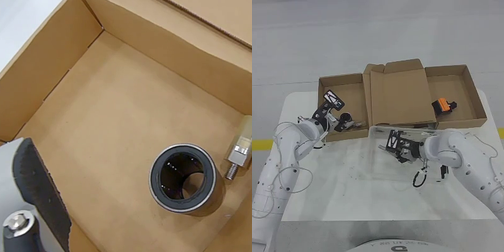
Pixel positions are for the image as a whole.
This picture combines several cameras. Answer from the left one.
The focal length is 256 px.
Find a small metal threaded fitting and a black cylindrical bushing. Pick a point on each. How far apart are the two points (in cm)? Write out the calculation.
Small metal threaded fitting: pixel (244, 147), depth ≈ 22.3 cm
Black cylindrical bushing: pixel (182, 180), depth ≈ 24.0 cm
Gap in the image plane ≈ 6.2 cm
Depth gap = 24.0 - 22.3 = 1.7 cm
Straight-line distance = √(gap in the image plane² + depth gap²) = √(6.2² + 1.7²) = 6.4 cm
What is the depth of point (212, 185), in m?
0.172
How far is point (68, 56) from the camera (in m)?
0.325
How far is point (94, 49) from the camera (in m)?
0.333
